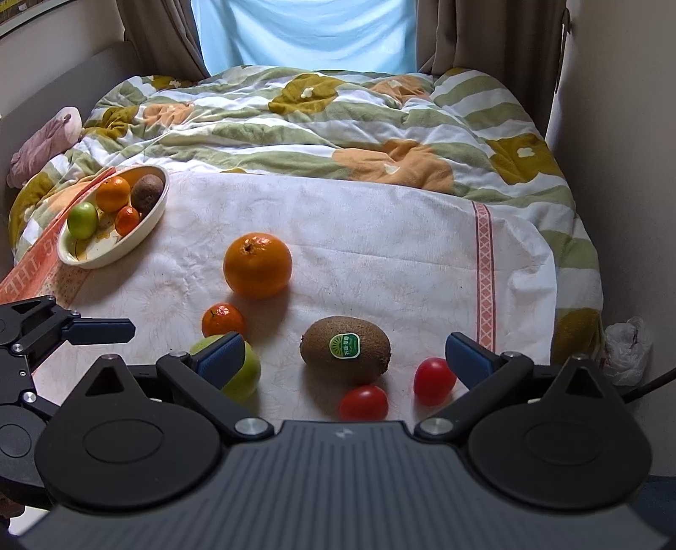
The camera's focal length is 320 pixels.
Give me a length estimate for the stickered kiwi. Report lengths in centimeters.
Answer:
Probably 6.4 centimetres.
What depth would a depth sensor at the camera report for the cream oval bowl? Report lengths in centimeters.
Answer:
Close to 31.9 centimetres.
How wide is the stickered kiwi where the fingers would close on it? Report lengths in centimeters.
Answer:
4.5 centimetres, roughly.
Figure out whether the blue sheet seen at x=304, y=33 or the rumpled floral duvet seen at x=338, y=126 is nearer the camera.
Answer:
The rumpled floral duvet.
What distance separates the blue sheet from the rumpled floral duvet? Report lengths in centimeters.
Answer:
Just about 87.1 centimetres.
